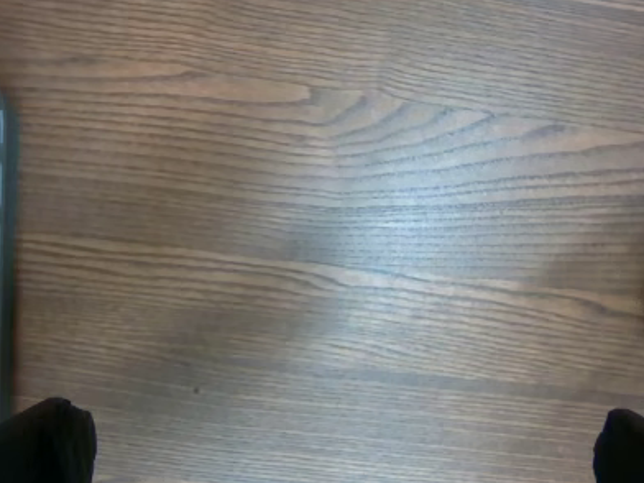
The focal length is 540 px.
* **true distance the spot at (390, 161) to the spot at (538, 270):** 134 millimetres.
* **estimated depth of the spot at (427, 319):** 380 millimetres.
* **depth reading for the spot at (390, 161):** 375 millimetres.
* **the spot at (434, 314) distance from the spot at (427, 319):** 6 millimetres.
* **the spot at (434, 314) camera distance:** 380 millimetres.
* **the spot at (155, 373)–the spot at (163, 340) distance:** 23 millimetres.
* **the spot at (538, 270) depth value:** 383 millimetres.
